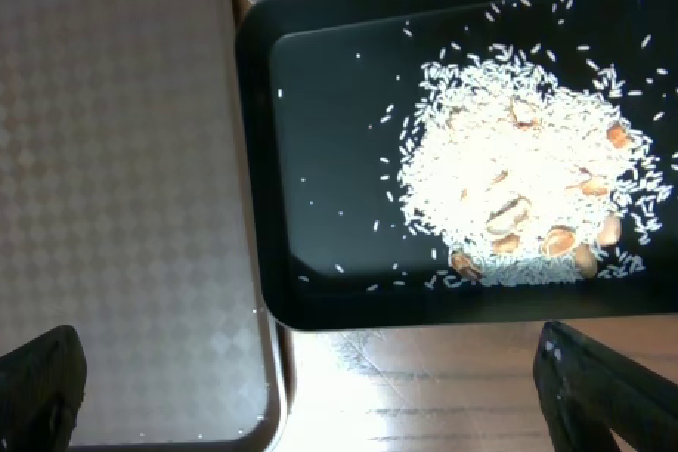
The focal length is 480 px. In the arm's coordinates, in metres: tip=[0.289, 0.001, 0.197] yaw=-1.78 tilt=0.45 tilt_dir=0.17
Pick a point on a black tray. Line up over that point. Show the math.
Black tray: pixel (312, 141)
Where the gripper would land: (359, 245)
Error right in the image ≈ -0.029 m
Error up in the image ≈ 0.064 m
Image right, in the arm's axes = (cos(yaw), sin(yaw)) = (cos(-1.78), sin(-1.78)) = (-0.208, -0.978)
Image up, in the arm's axes = (-sin(yaw), cos(yaw)) = (0.978, -0.208)
Move = error right * image right + error up * image up = -0.029 * (-0.208, -0.978) + 0.064 * (0.978, -0.208) = (0.069, 0.015) m
Goal = tip + move = (0.289, 0.001) + (0.069, 0.015) = (0.358, 0.016) m
Length of the move = sqrt(0.069^2 + 0.015^2) = 0.071 m
Lined up to begin with (within 0.02 m)? 0.071 >= 0.02, so no
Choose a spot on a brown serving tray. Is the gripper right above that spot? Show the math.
Brown serving tray: pixel (36, 67)
Where the gripper would land: (359, 245)
Error right in the image ≈ -0.223 m
Error up in the image ≈ 0.117 m
Image right, in the arm's axes = (cos(yaw), sin(yaw)) = (cos(-1.78), sin(-1.78)) = (-0.208, -0.978)
Image up, in the arm's axes = (-sin(yaw), cos(yaw)) = (0.978, -0.208)
Move = error right * image right + error up * image up = -0.223 * (-0.208, -0.978) + 0.117 * (0.978, -0.208) = (0.161, 0.194) m
Goal = tip + move = (0.289, 0.001) + (0.161, 0.194) = (0.450, 0.195) m
Length of the move = sqrt(0.161^2 + 0.194^2) = 0.252 m
Lined up (within 0.02 m)? 0.252 >= 0.02, so no
